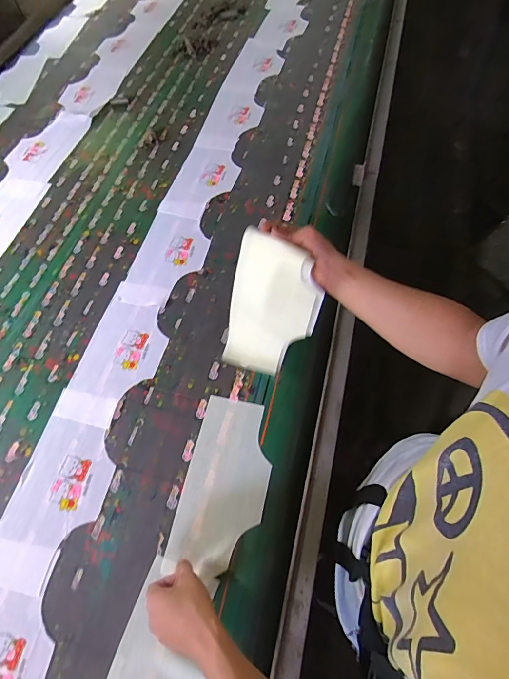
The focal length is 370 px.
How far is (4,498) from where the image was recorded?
629 mm

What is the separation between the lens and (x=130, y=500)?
616 millimetres

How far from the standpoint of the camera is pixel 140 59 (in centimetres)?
123.1

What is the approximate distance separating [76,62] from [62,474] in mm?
1313

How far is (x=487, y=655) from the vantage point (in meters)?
0.228

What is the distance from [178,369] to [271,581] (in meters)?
0.382

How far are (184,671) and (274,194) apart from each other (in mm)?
907

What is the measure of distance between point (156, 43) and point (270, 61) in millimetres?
405

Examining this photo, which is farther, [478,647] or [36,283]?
[36,283]

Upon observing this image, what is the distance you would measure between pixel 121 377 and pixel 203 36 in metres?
1.206

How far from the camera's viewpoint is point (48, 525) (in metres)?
0.603

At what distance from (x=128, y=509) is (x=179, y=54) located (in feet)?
4.447

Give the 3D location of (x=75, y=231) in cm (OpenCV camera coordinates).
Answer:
(-42.9, -25.9, 90.0)

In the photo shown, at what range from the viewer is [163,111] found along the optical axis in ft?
3.586

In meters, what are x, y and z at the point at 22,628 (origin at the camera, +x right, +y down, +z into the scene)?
(-0.338, 0.421, 0.546)

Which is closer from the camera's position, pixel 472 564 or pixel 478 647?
pixel 478 647

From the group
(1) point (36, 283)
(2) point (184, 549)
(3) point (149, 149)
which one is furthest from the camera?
(3) point (149, 149)

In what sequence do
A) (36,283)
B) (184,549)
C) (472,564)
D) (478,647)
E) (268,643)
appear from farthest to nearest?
(36,283) → (184,549) → (268,643) → (472,564) → (478,647)

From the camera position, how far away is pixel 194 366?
2.358 ft

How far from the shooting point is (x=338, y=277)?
0.563 meters

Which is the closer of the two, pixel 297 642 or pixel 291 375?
pixel 297 642

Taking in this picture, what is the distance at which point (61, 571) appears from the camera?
573mm

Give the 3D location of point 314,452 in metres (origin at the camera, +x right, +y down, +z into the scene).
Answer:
(0.104, 0.196, 0.650)
